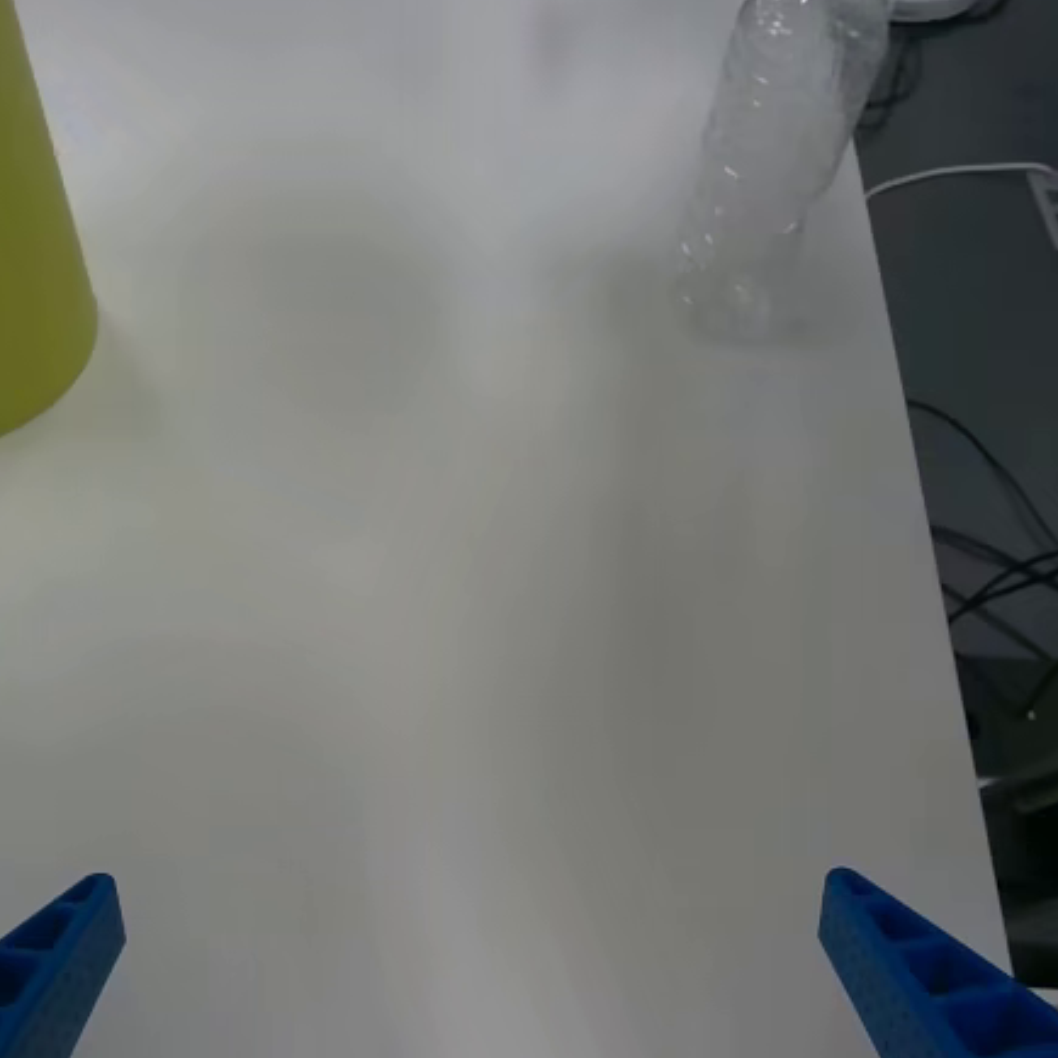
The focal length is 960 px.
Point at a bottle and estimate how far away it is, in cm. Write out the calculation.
Pixel: (781, 139)
Opposite edges: (718, 85), (854, 132)
Size in pixels = √((854 - 718)² + (132 - 85)²) = 144 px
Real size ≈ 6.4 cm
Distance = focal length × real size / size in pixels = 960 × 6.4 / 144 = 42.7 cm
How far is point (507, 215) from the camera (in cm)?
56.6
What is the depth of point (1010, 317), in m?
1.614
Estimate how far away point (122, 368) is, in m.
0.501
